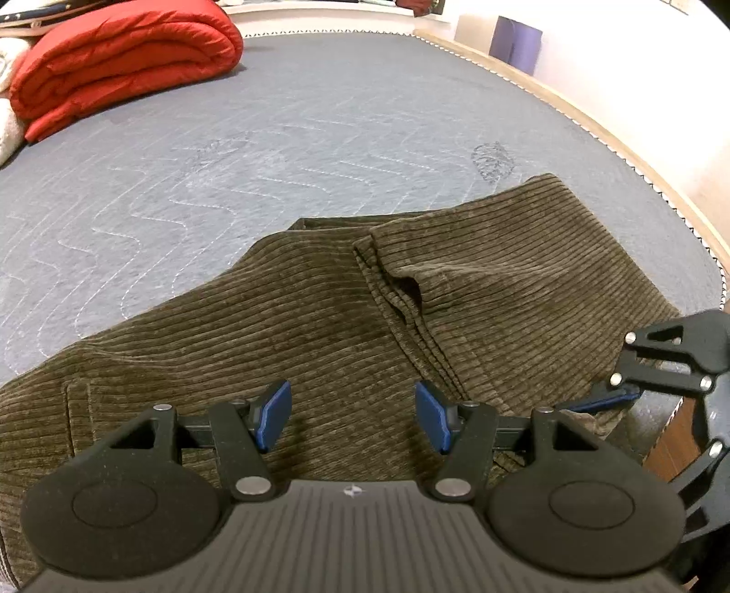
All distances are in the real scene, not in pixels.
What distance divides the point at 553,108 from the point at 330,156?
835 millimetres

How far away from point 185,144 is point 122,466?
1.715 ft

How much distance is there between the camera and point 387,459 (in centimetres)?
19.1

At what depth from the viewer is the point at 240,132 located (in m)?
0.470

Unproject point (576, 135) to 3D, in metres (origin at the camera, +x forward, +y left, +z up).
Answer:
(0.684, -0.568, 0.441)

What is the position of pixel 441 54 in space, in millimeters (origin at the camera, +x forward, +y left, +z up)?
(999, -307, 923)

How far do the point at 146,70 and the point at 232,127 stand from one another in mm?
393

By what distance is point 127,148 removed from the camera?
437mm

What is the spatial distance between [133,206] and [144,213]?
1.11 inches

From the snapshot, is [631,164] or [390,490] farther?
[631,164]

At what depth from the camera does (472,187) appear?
1.425 feet

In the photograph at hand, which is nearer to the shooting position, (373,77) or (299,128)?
(299,128)

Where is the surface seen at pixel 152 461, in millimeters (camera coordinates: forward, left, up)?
(61, 46, -36)

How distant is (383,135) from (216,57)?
50.2 centimetres

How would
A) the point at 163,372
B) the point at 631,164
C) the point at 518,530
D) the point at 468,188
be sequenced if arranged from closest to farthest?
the point at 518,530
the point at 163,372
the point at 468,188
the point at 631,164

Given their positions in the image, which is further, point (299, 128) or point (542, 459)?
point (299, 128)

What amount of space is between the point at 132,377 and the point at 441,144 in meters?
0.523

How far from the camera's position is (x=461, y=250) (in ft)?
0.894

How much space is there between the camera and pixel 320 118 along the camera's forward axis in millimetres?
516

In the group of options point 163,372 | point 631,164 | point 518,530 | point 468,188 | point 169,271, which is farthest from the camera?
point 631,164

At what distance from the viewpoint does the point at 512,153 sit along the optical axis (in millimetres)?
526

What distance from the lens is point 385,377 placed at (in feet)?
0.727

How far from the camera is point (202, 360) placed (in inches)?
7.89
